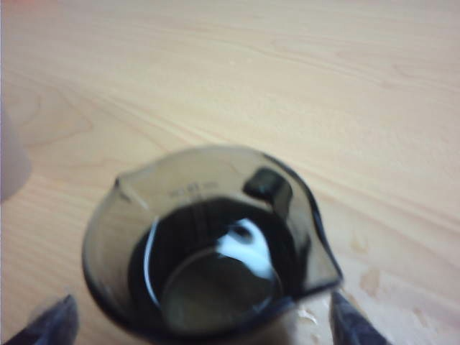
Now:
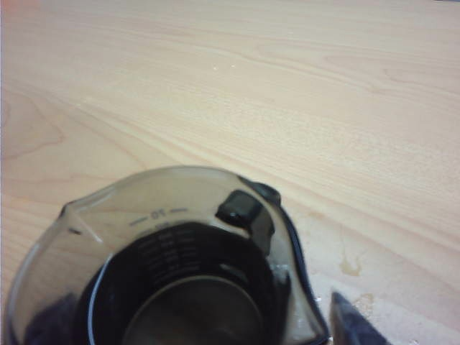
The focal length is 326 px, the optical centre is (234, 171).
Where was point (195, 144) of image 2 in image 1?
[215, 133]
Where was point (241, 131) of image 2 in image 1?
[258, 122]
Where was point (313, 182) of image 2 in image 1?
[326, 170]
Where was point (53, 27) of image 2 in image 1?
[75, 21]
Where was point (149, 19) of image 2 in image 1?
[167, 14]
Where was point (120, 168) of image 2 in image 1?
[146, 155]
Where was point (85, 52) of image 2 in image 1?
[107, 45]
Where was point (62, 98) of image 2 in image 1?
[89, 90]
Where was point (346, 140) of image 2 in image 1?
[358, 132]
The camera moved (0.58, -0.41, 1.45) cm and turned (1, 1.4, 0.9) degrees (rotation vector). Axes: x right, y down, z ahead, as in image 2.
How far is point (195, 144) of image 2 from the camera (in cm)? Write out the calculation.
Match in image 1: (215, 133)
Lens distortion: small
With the camera's turn undone = (215, 133) rotated by (-1, -1.4, -0.9) degrees = (206, 139)
Disparity in x = 206 − 195 = 11 px
Pixels from centre = 206 − 234 = -28 px
Depth = (focal length × move right − pixels from centre × move ahead) / disparity = (326 × 0.58 − (-28) × 1.45) / 11 = (189.08 − (-40.6)) / 11 = 229.68 / 11 = 20.9 cm
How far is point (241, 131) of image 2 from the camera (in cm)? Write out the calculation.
Match in image 1: (258, 122)
Lens distortion: small
With the camera's turn undone = (258, 122) rotated by (-1, -1.4, -0.9) degrees = (249, 128)
Disparity in x = 249 − 241 = 8 px, too small to triangulate
Depth by eye ≈ 20.7 cm
